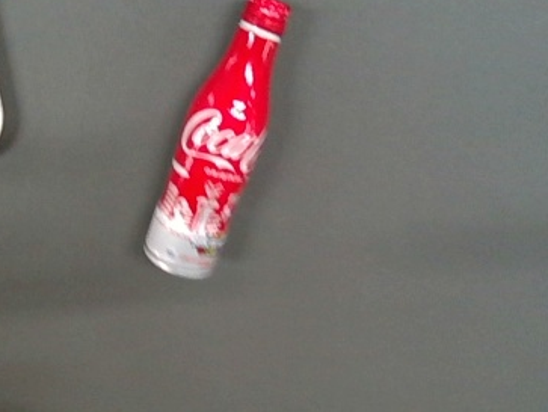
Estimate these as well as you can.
<question>Depth reading at the surface at <295, 50> in cm? Roughly is fine.</question>
<answer>40</answer>
<question>When you look at this picture and think about how far things are from the camera, which would you say is nearer, the surface at <406, 409> or the surface at <523, 33>?</question>
<answer>surface at <523, 33></answer>
<question>Which is closer to where the photo was taken from, the surface at <468, 104> or the surface at <264, 385>?</question>
<answer>surface at <468, 104></answer>
<question>So how far is the surface at <406, 409> from the surface at <341, 110> in cm? Roughly is fine.</question>
<answer>27</answer>
<question>Say how far the surface at <295, 50> is from the surface at <523, 33>. I need it in cm. Roughly is fine.</question>
<answer>15</answer>
<question>What is the direct line distance between the surface at <6, 129> and the surface at <264, 385> in cm? Roughly is fine.</question>
<answer>29</answer>
<question>What's the camera depth reading for the surface at <341, 110> in cm? Roughly is fine.</question>
<answer>42</answer>
<question>depth from camera for the surface at <6, 129>
I need it in cm. Roughly is fine.</question>
<answer>40</answer>
